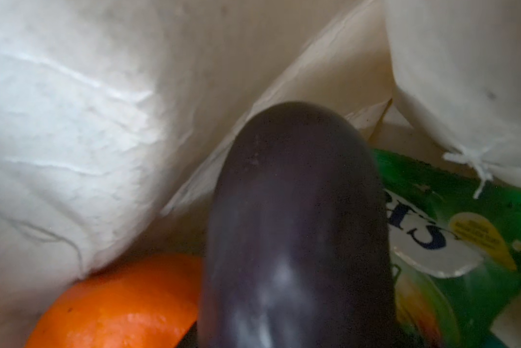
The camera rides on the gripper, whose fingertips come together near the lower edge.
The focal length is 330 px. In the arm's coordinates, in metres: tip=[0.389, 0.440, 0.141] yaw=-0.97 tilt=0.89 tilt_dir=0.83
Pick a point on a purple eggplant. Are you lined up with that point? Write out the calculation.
Purple eggplant: at (295, 325)
Going straight down, the gripper lands at: (292, 338)
Error right in the picture ≈ 0.010 m
Error up in the picture ≈ 0.005 m
Picture right, in the arm's axes = (cos(yaw), sin(yaw)) = (cos(-0.97), sin(-0.97)) = (0.565, -0.825)
Picture up, in the arm's axes = (-sin(yaw), cos(yaw)) = (0.825, 0.565)
Move = error right * picture right + error up * picture up = 0.010 * (0.565, -0.825) + 0.005 * (0.825, 0.565) = (0.010, -0.005) m
New position = tip + move = (0.389, 0.440) + (0.010, -0.005) = (0.399, 0.435) m
Length of the move = sqrt(0.010^2 + (-0.005)^2) = 0.011 m
Lined up (within 0.02 m)? 0.011 < 0.02, so yes
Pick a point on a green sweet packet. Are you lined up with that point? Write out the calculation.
Green sweet packet: at (473, 250)
Going straight down, the gripper lands at: (292, 338)
Error right in the picture ≈ 0.059 m
Error up in the picture ≈ 0.024 m
Picture right, in the arm's axes = (cos(yaw), sin(yaw)) = (cos(-0.97), sin(-0.97)) = (0.565, -0.825)
Picture up, in the arm's axes = (-sin(yaw), cos(yaw)) = (0.825, 0.565)
Move = error right * picture right + error up * picture up = 0.059 * (0.565, -0.825) + 0.024 * (0.825, 0.565) = (0.053, -0.035) m
New position = tip + move = (0.389, 0.440) + (0.053, -0.035) = (0.442, 0.405) m
Length of the move = sqrt(0.053^2 + (-0.035)^2) = 0.064 m
Lined up (within 0.02 m)? 0.064 >= 0.02, so no
